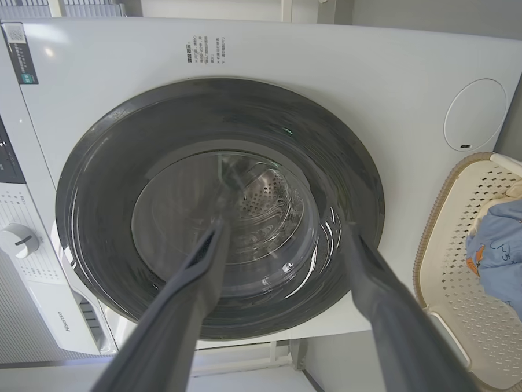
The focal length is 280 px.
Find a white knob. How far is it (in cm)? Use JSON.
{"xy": [18, 243], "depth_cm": 38.9}
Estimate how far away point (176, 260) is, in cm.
48.4
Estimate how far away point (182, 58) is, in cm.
32.7
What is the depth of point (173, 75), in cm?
33.3
